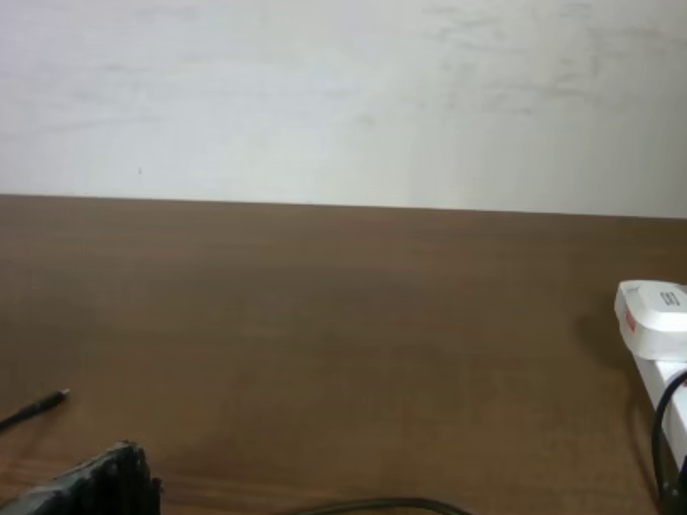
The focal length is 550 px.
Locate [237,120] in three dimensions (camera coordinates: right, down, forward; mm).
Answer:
(-112, -147, 614)

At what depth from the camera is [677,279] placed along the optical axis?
0.460 meters

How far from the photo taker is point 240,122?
0.614 meters

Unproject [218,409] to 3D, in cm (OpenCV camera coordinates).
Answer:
(-7.7, 9.6, 35.7)

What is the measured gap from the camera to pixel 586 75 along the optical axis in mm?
523

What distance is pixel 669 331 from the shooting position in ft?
1.034

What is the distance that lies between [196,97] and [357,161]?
0.181m

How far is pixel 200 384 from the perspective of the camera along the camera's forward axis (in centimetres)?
38.0

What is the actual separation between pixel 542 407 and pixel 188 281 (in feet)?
1.059

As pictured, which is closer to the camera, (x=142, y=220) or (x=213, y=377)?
(x=213, y=377)

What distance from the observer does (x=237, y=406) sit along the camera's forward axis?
0.359 m

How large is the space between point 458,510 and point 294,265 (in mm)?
293

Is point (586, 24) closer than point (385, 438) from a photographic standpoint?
No

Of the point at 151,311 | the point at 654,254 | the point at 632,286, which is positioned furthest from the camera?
the point at 654,254

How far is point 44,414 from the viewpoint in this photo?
14.37 inches

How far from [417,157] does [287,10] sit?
0.194m

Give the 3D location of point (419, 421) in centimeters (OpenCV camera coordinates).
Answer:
(4.7, 10.1, 33.3)

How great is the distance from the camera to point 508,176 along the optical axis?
0.586 meters

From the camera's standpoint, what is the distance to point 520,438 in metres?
0.314

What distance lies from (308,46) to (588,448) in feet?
1.483

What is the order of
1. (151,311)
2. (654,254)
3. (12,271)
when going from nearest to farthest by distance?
(151,311) → (654,254) → (12,271)

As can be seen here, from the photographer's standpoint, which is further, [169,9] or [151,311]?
[169,9]

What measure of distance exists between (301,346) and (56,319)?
0.202m
